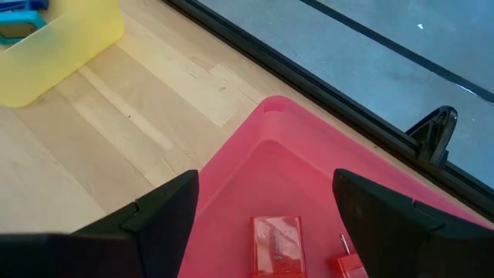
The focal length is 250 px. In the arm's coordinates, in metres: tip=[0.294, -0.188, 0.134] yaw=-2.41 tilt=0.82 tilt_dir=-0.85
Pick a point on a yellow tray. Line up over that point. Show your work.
Yellow tray: at (42, 60)
Spot straight below the gripper: (256, 222)
Error right in the image ≈ -0.230 m
Error up in the image ≈ 0.164 m
Image right, in the arm's axes = (cos(yaw), sin(yaw)) = (cos(-2.41), sin(-2.41)) = (-0.744, -0.668)
Image up, in the arm's axes = (-sin(yaw), cos(yaw)) = (0.668, -0.744)
Move = error right * image right + error up * image up = -0.230 * (-0.744, -0.668) + 0.164 * (0.668, -0.744) = (0.281, 0.032) m
Target = tip + move = (0.294, -0.188) + (0.281, 0.032) = (0.575, -0.156) m
Length of the move = sqrt(0.281^2 + 0.032^2) = 0.283 m
Lined up to begin with (within 0.02 m)? 0.283 >= 0.02, so no
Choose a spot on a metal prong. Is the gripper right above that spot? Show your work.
Metal prong: at (342, 239)
Spot straight below the gripper: (256, 222)
Error right in the image ≈ 0.083 m
Error up in the image ≈ -0.013 m
Image right, in the arm's axes = (cos(yaw), sin(yaw)) = (cos(-2.41), sin(-2.41)) = (-0.744, -0.668)
Image up, in the arm's axes = (-sin(yaw), cos(yaw)) = (0.668, -0.744)
Move = error right * image right + error up * image up = 0.083 * (-0.744, -0.668) + (-0.013) * (0.668, -0.744) = (-0.070, -0.046) m
Target = tip + move = (0.294, -0.188) + (-0.070, -0.046) = (0.224, -0.234) m
Length of the move = sqrt((-0.070)^2 + (-0.046)^2) = 0.084 m
Lined up (within 0.02 m)? 0.084 >= 0.02, so no
